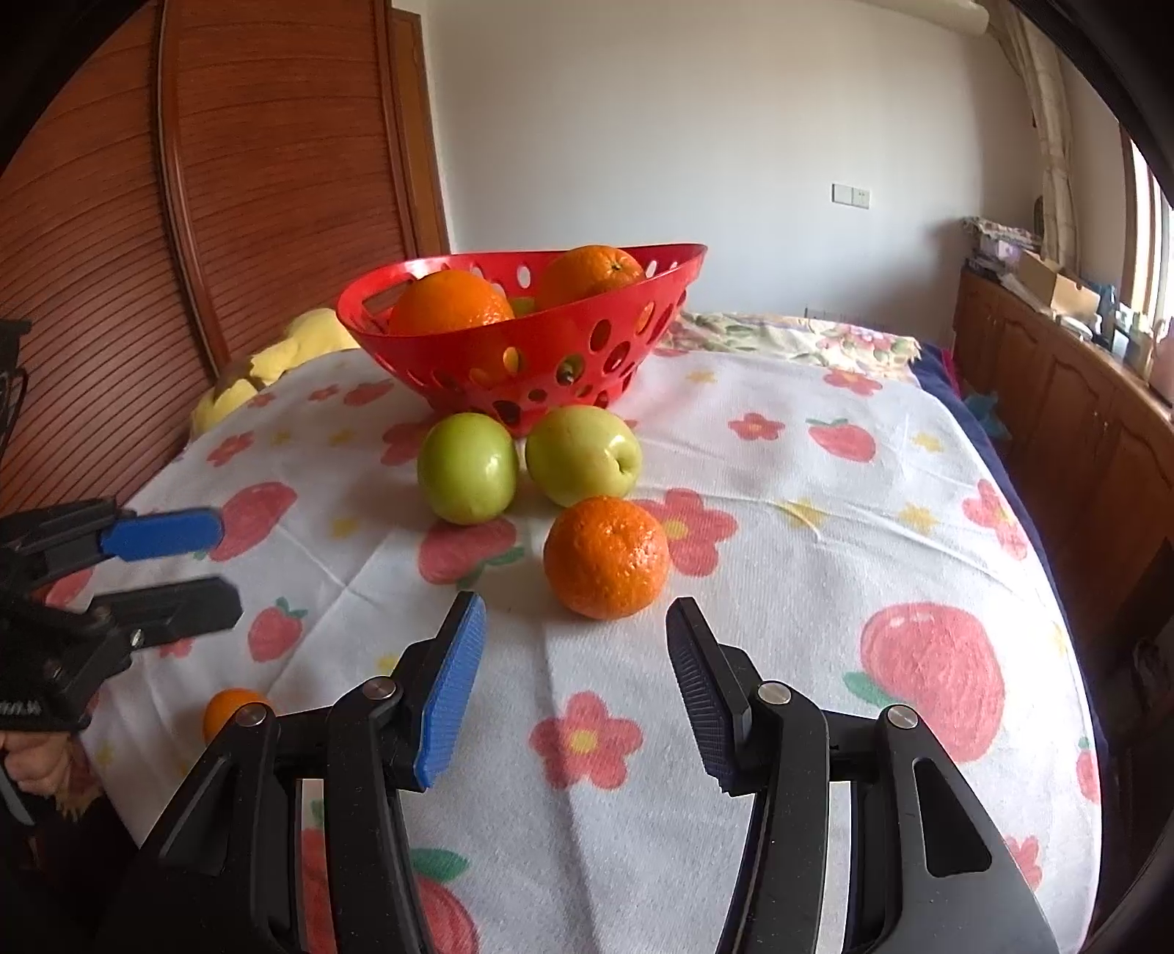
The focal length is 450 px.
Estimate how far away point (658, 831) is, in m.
0.103
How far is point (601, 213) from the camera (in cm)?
180.3
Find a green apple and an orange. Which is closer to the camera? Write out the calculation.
Green apple: pixel (467, 465), depth ≈ 19.2 cm
Orange: pixel (605, 555), depth ≈ 14.8 cm
Depths: 14.8 < 19.2
Closer to the camera: orange
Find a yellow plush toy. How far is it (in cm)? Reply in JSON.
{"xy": [315, 332], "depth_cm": 66.0}
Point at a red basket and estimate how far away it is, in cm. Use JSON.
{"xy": [580, 352], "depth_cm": 20.8}
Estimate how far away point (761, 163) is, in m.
1.411
